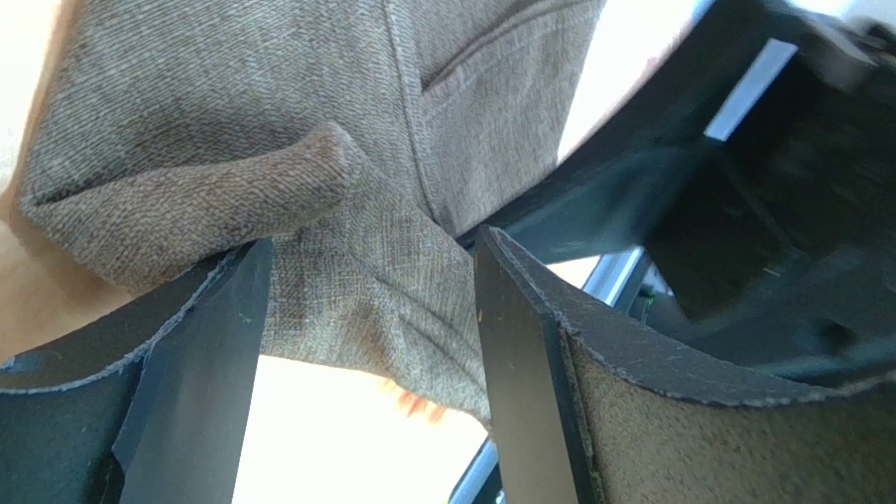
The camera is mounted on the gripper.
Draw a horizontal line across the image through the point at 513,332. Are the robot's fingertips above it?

yes

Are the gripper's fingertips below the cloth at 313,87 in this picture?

yes

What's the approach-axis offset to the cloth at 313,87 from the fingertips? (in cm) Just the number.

4.5

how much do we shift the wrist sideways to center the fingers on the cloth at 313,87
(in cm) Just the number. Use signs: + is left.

+1.6

